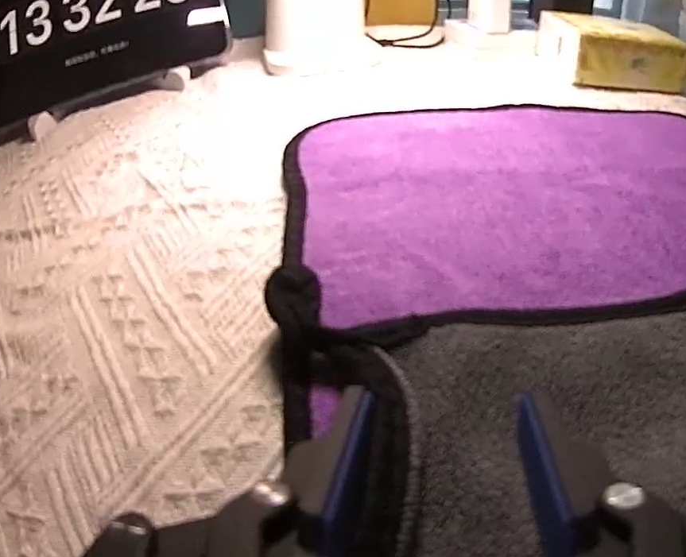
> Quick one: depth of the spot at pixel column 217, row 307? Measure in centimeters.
17.9 centimeters
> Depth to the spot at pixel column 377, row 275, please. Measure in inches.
7.0 inches
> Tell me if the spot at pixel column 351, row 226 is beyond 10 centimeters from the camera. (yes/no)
Yes
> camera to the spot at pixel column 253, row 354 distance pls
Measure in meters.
0.161 meters
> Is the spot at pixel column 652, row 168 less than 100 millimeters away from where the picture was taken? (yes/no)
No
